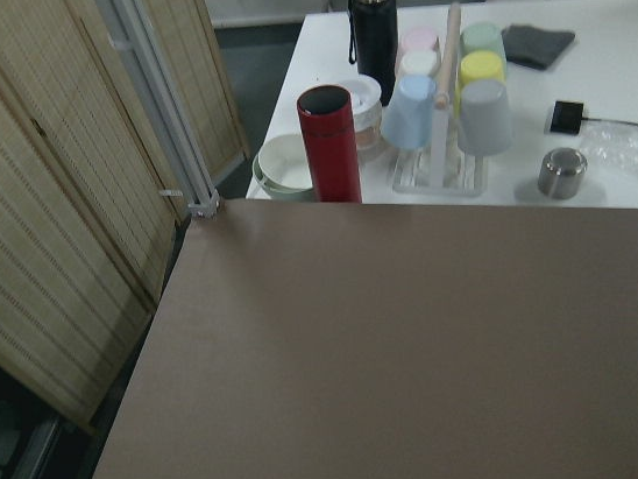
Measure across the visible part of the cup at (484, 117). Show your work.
Actual size ~ 6.4 cm
Endpoints: (459, 117), (511, 117)
Size in pixels = 511 - 459 = 52 px
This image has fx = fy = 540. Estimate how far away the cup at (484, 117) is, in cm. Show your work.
Depth = focal length * actual size / size in pixels = 540 * 6.4 / 52 = 66.5 cm
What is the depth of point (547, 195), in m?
0.665
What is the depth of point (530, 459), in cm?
43.7
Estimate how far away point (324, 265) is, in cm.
57.0
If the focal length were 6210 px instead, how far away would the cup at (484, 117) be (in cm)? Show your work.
Depth = focal length * actual size / size in pixels = 6210 * 6.4 / 52 = 764.3 cm
